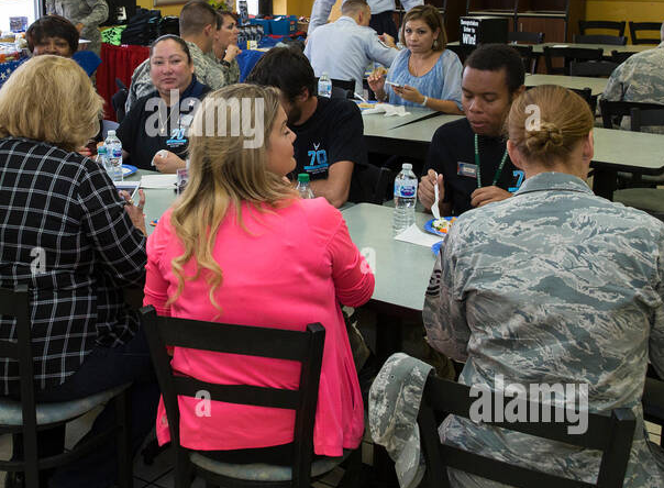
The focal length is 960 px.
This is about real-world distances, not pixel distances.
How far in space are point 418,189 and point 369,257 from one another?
64 centimetres

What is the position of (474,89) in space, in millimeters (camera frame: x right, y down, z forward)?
(503, -555, 3495)

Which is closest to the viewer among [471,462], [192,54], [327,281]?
[471,462]

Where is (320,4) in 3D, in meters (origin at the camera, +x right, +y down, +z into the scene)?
(-0.09, -1.90, 7.57)

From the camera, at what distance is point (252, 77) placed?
3.56 metres

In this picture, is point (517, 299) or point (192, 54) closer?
point (517, 299)

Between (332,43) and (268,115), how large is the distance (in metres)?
3.77

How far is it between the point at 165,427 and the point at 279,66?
1.51 metres

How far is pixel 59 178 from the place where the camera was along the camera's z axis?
2547 mm

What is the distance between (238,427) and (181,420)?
146 mm

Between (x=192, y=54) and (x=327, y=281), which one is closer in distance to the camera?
(x=327, y=281)

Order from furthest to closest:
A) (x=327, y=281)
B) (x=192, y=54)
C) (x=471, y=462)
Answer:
(x=192, y=54) > (x=327, y=281) > (x=471, y=462)

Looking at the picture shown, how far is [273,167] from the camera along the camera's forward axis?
241cm

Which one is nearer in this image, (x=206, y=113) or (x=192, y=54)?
(x=206, y=113)

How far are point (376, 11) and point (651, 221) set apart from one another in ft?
20.9

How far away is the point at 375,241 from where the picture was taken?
10.2 ft

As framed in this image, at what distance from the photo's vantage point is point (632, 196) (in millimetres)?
4854

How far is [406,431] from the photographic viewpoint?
206 centimetres

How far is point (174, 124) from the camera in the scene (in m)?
4.28

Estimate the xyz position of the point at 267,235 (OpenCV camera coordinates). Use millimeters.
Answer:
(-151, -20, 2231)

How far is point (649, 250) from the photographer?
1.97 meters

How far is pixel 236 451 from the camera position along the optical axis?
234 cm

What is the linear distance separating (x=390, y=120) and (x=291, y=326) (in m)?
2.97
